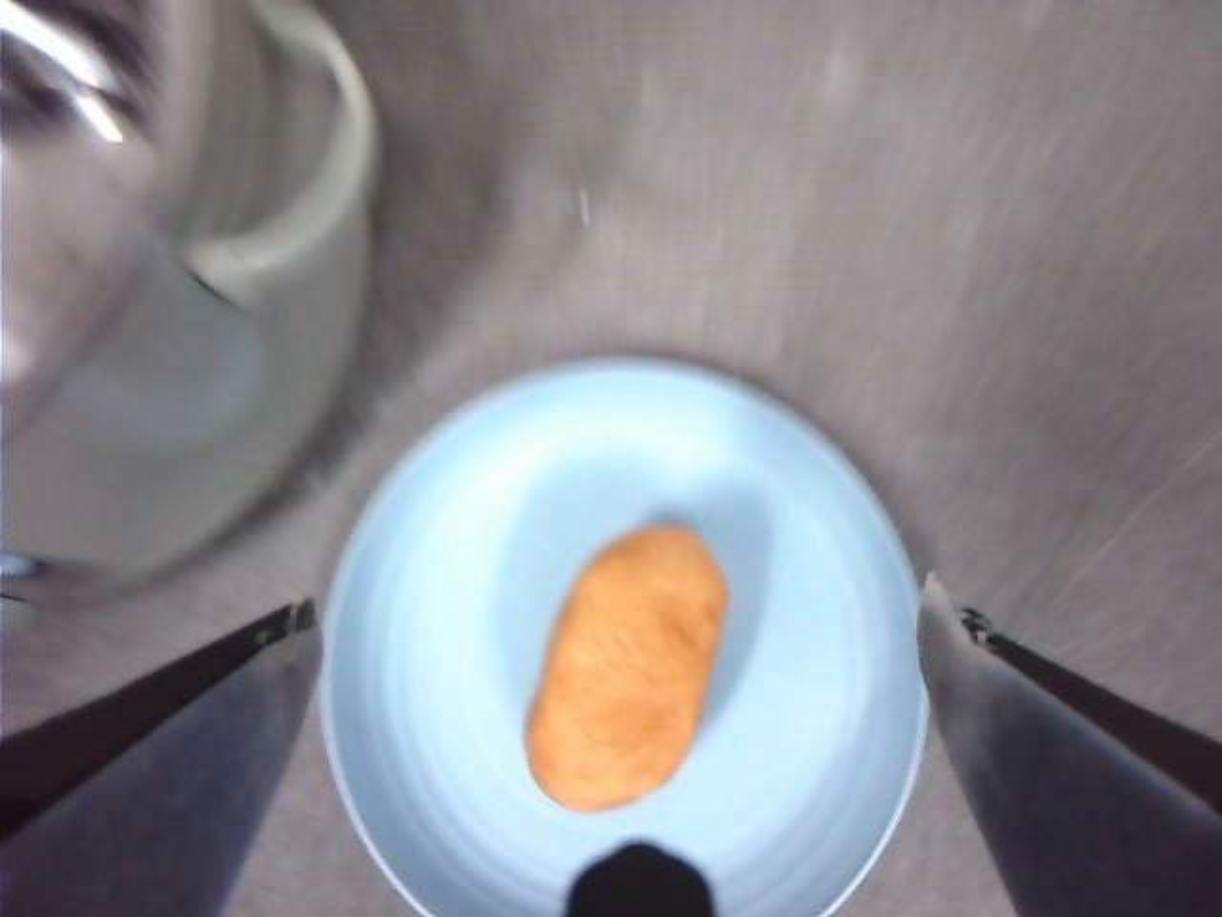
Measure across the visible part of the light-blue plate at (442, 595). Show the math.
Real size ~ 16.6 cm
Opposite edges: (623, 360), (623, 841)
Size in the image = 841 - 360 = 481 px
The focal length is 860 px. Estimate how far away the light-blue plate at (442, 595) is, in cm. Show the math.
Depth = focal length * real size / size in the image = 860 * 16.6 / 481 = 29.7 cm
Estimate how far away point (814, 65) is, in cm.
35.4
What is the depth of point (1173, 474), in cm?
31.5
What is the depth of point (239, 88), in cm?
21.7
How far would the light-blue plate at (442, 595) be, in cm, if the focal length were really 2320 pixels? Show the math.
Depth = focal length * real size / size in the image = 2320 * 16.6 / 481 = 80.1 cm
